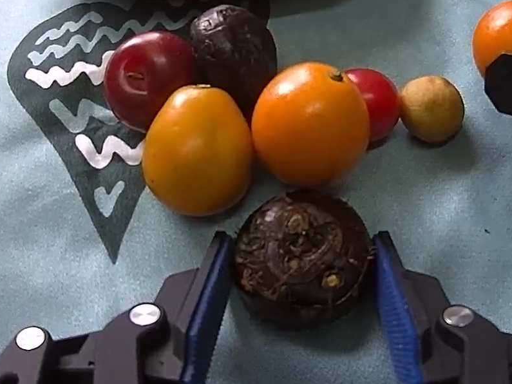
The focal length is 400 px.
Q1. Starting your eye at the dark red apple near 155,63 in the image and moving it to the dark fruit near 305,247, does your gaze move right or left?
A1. Right.

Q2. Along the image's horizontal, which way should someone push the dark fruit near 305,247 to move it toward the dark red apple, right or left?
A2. Left.

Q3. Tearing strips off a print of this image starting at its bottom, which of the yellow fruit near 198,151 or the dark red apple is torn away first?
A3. The yellow fruit.

